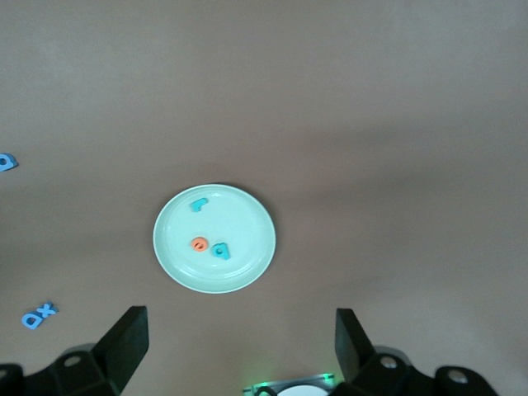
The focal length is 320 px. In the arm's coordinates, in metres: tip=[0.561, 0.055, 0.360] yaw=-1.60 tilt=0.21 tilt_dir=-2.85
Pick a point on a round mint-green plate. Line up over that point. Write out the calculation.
Round mint-green plate: at (220, 214)
Spot straight below the gripper: (241, 166)
Offset right in the picture ≈ -0.037 m
Offset up in the picture ≈ -0.079 m
Picture right, in the arm's axes = (cos(yaw), sin(yaw)) = (cos(-1.60), sin(-1.60)) = (-0.029, -1.000)
Picture up, in the arm's axes = (-sin(yaw), cos(yaw)) = (1.000, -0.029)
Move = offset right * picture right + offset up * picture up = -0.037 * (-0.029, -1.000) + (-0.079) * (1.000, -0.029) = (-0.078, 0.039) m
Target = tip + move = (0.561, 0.055) + (-0.078, 0.039) = (0.483, 0.094) m
Length of the move = sqrt((-0.078)^2 + 0.039^2) = 0.087 m
Already lined up (within 0.02 m)? 0.087 >= 0.02, so no
